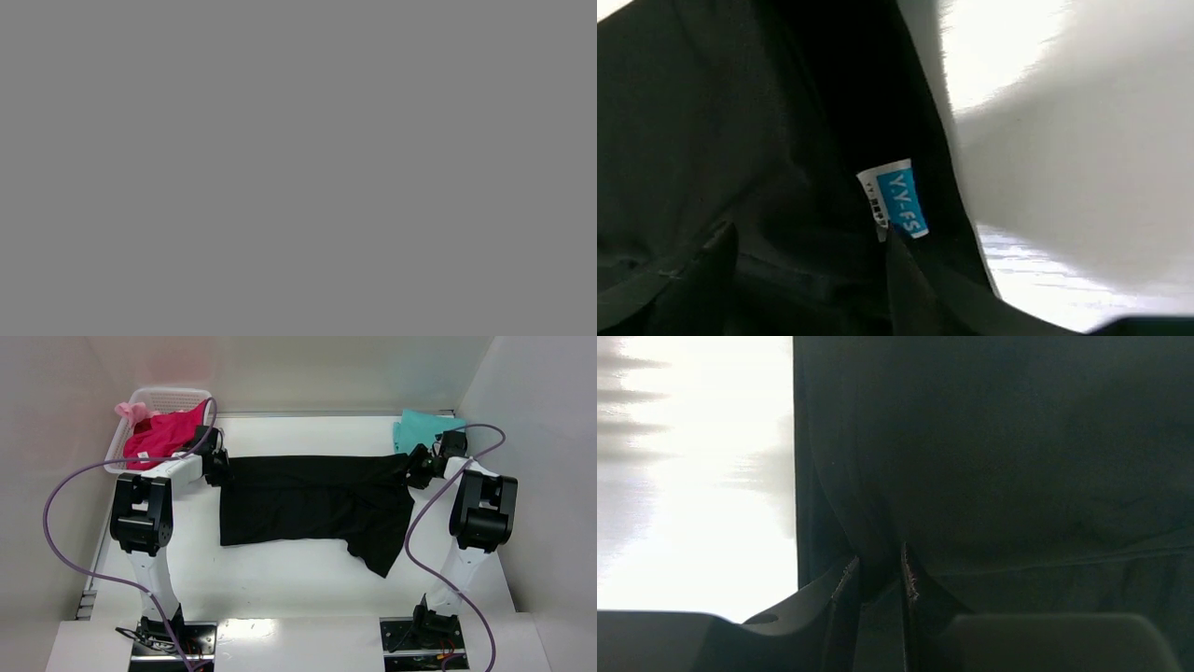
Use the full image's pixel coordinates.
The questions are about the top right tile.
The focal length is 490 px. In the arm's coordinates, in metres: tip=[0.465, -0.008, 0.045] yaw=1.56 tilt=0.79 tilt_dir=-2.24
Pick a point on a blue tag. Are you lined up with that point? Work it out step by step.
Blue tag: pixel (895, 201)
Going straight down, the gripper lands at: (830, 218)
Gap right in the picture ≈ 0.018 m
Gap up in the picture ≈ 0.008 m
Picture right, in the arm's axes = (cos(yaw), sin(yaw)) = (cos(1.56), sin(1.56)) = (0.011, 1.000)
Picture up, in the arm's axes = (-sin(yaw), cos(yaw)) = (-1.000, 0.011)
Move = gap right × picture right + gap up × picture up = 0.018 × (0.011, 1.000) + 0.008 × (-1.000, 0.011) = (-0.008, 0.018) m
Target = tip + move = (0.465, -0.008) + (-0.008, 0.018) = (0.457, 0.010) m
Distance to move = √((-0.008)² + 0.018²) = 0.01970 m
Lined up (within 0.02 m)? 0.01970 < 0.02, so yes
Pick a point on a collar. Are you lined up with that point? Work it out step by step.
Collar: pixel (831, 61)
Going straight down, the gripper lands at: (830, 218)
Gap right in the picture ≈ -0.004 m
Gap up in the picture ≈ 0.049 m
Picture right, in the arm's axes = (cos(yaw), sin(yaw)) = (cos(1.56), sin(1.56)) = (0.011, 1.000)
Picture up, in the arm's axes = (-sin(yaw), cos(yaw)) = (-1.000, 0.011)
Move = gap right × picture right + gap up × picture up = -0.004 × (0.011, 1.000) + 0.049 × (-1.000, 0.011) = (-0.049, -0.003) m
Target = tip + move = (0.465, -0.008) + (-0.049, -0.003) = (0.416, -0.011) m
Distance to move = √((-0.049)² + (-0.003)²) = 0.049 m
Lined up (within 0.02 m)? 0.049 ≥ 0.02, so no
